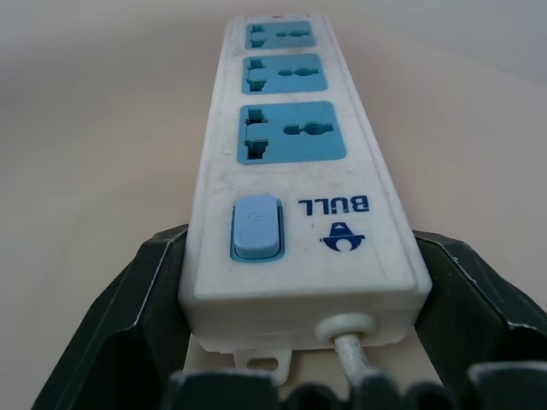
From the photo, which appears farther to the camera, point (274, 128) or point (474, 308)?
point (274, 128)

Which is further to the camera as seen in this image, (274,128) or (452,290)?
(274,128)

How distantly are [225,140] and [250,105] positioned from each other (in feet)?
0.07

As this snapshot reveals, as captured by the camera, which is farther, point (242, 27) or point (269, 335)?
point (242, 27)

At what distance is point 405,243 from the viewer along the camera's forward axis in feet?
0.25

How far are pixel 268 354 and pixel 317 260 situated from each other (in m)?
0.03

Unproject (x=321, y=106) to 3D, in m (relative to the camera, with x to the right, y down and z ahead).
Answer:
(0.018, -0.034, 0.116)

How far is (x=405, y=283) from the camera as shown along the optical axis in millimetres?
69

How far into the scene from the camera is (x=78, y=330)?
0.06m

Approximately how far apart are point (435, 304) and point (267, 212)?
0.04 metres

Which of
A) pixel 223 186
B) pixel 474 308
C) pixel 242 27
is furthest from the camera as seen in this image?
pixel 242 27

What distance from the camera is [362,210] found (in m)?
0.08

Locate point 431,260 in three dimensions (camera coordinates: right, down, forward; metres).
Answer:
(0.036, 0.012, 0.074)

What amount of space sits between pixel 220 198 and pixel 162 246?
0.02 meters

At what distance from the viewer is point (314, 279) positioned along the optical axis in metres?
0.07

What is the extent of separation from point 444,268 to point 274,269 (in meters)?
0.04

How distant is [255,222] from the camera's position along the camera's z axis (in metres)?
0.08

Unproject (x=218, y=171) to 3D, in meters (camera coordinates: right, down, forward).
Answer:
(-0.014, -0.009, 0.095)

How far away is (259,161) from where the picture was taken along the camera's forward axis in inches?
3.79

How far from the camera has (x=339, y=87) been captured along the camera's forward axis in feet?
0.41

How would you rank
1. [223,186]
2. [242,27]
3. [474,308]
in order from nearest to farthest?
[474,308]
[223,186]
[242,27]

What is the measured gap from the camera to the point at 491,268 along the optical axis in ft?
0.22

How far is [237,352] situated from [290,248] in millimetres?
30
